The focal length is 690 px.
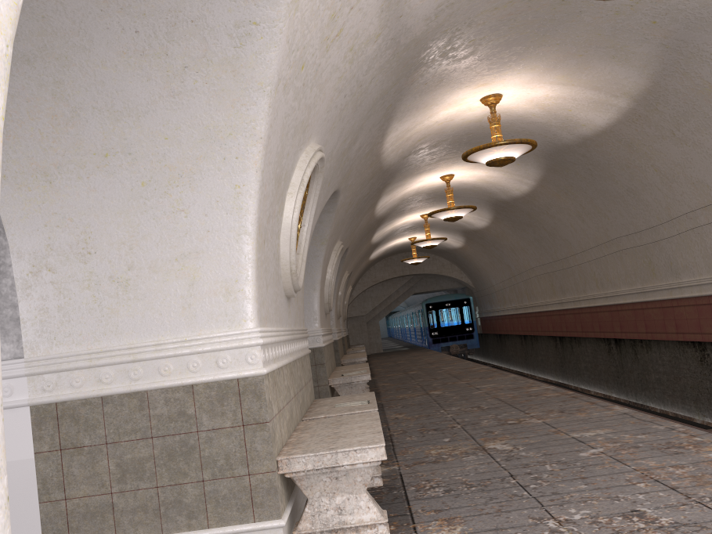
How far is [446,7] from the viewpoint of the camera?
19.5 ft

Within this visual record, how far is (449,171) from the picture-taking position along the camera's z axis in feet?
45.2

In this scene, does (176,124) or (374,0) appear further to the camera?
(374,0)

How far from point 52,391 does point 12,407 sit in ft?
0.74

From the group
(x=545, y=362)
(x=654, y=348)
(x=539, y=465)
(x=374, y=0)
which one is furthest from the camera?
(x=545, y=362)

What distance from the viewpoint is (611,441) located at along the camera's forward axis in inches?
216

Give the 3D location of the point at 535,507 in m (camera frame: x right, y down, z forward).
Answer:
(1.03, 1.38, 3.97)

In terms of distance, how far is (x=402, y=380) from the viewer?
14.0 metres

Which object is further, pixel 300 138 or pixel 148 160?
pixel 300 138

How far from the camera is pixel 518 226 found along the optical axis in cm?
1736

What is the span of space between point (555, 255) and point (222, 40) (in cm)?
1420

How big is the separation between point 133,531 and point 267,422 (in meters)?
0.92

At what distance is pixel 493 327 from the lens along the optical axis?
26444 millimetres

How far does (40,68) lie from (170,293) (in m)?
1.30

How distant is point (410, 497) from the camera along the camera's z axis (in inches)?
180

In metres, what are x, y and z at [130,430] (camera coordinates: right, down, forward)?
(-1.23, 0.89, 3.78)

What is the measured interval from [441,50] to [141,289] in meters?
4.39

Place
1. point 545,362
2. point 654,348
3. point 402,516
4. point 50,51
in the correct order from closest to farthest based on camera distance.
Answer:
1. point 50,51
2. point 402,516
3. point 654,348
4. point 545,362

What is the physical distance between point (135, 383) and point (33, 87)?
5.28 feet

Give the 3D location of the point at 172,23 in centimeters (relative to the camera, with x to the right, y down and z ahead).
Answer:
(-86, -114, 326)

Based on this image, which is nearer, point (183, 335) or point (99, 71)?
point (99, 71)

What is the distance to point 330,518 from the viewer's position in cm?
384

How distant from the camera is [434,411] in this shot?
8.71 meters
